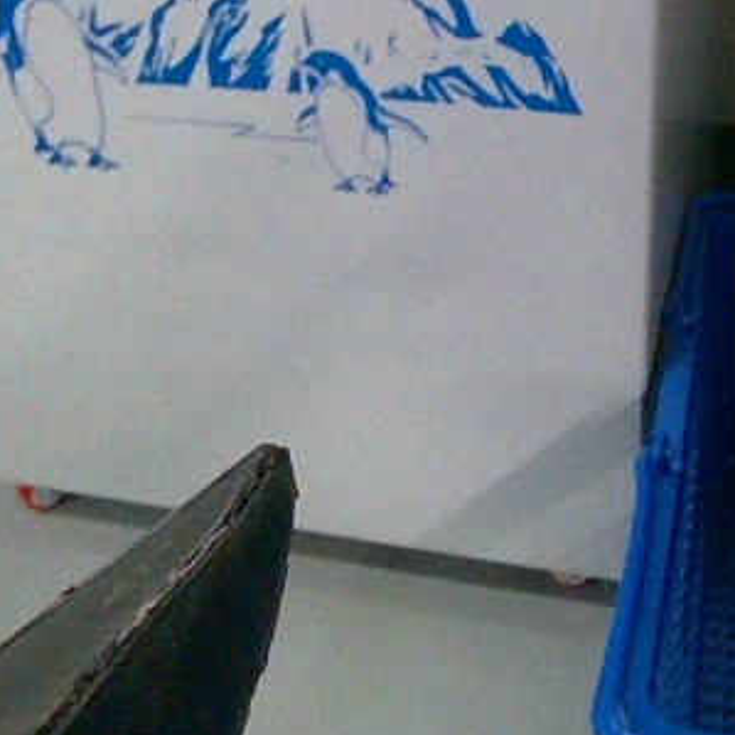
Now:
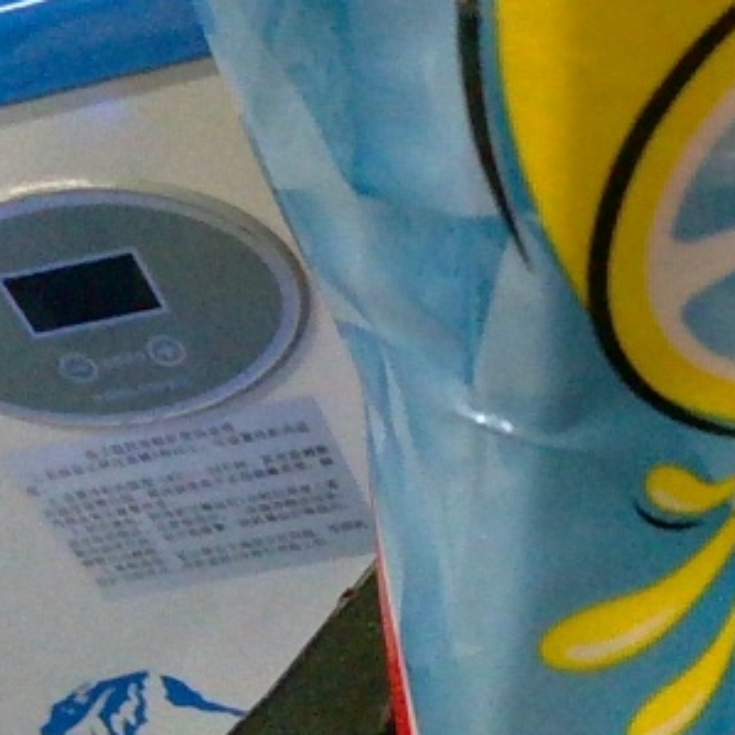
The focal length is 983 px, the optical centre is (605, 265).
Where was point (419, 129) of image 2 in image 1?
out of view
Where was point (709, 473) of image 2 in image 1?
out of view
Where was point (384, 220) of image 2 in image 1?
out of view
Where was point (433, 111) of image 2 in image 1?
out of view
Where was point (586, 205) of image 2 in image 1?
out of view
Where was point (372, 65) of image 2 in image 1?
out of view
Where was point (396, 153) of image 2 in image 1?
out of view
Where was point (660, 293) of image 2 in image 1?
out of view
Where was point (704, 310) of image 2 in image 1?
out of view
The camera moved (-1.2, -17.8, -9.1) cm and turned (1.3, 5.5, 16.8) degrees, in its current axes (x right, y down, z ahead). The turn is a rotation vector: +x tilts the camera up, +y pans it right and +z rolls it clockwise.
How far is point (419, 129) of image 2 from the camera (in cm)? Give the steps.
In image 1: out of view, so can't triangulate
Depth ≈ 5.6 cm
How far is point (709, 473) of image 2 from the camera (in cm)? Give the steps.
In image 1: out of view, so can't triangulate
Depth ≈ 6.0 cm
